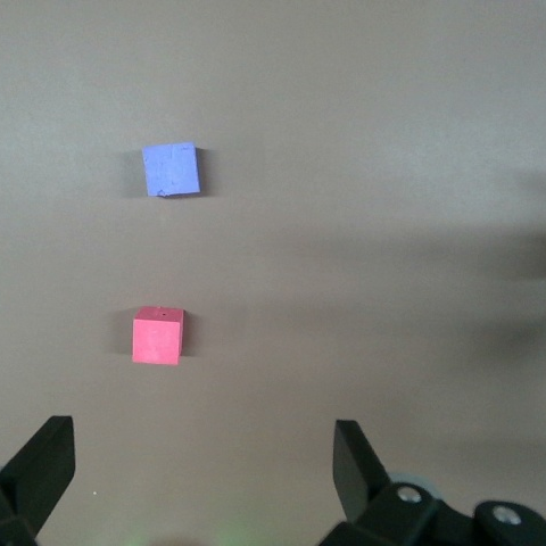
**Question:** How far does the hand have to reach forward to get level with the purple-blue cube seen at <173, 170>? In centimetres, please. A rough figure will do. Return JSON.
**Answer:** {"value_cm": 38}

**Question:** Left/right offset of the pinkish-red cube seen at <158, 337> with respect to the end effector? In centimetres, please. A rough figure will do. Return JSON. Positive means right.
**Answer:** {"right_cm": -8}

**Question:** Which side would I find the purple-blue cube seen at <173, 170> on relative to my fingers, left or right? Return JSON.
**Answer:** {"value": "left"}

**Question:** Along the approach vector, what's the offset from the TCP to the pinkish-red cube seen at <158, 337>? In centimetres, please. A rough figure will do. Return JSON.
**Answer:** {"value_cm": 40}

